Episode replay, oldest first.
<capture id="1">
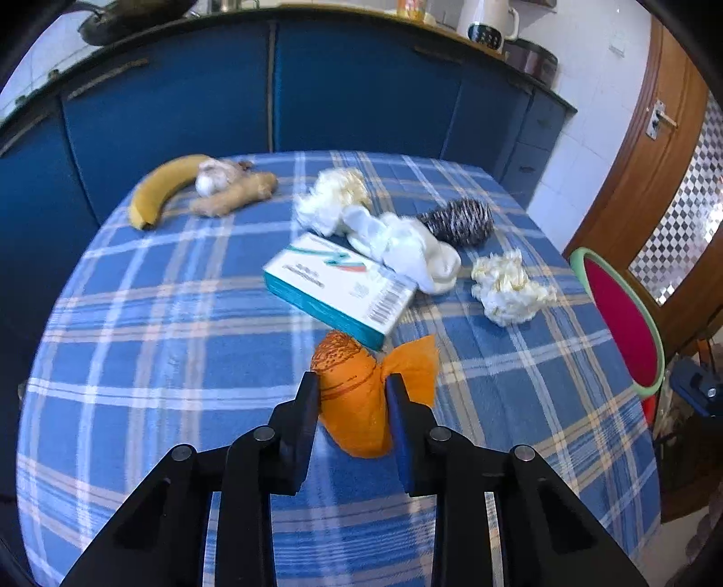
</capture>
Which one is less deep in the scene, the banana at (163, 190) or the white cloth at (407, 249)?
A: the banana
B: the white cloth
B
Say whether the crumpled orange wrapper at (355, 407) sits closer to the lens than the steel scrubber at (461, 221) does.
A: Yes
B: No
A
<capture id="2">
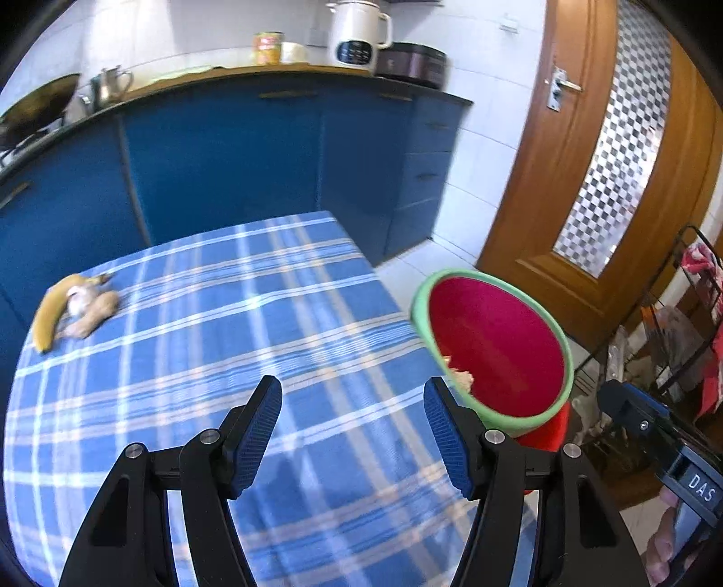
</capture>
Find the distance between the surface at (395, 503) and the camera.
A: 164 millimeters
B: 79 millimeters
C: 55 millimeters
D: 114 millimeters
A
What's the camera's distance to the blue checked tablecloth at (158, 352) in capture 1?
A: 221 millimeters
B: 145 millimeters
B
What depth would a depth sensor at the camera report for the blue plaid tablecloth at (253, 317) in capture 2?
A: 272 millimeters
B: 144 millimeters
A
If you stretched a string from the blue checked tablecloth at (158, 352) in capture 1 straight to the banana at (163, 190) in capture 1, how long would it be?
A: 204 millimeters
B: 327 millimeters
A
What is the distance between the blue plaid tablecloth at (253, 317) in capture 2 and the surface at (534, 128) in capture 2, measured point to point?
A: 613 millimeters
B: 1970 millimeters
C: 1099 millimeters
C
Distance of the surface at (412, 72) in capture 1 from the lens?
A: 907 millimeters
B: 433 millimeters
B
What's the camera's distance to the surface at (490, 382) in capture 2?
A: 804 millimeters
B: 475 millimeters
B
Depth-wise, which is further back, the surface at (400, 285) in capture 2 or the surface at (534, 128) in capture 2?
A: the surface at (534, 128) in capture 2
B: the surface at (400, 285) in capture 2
B
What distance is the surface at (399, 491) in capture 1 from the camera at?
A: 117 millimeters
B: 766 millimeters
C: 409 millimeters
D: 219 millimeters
A
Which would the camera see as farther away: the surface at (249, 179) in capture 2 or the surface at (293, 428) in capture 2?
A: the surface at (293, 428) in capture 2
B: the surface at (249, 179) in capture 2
B
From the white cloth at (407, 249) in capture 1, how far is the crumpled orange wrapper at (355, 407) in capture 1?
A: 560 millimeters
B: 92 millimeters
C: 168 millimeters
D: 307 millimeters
B
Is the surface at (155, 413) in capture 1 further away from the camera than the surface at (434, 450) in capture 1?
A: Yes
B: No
A
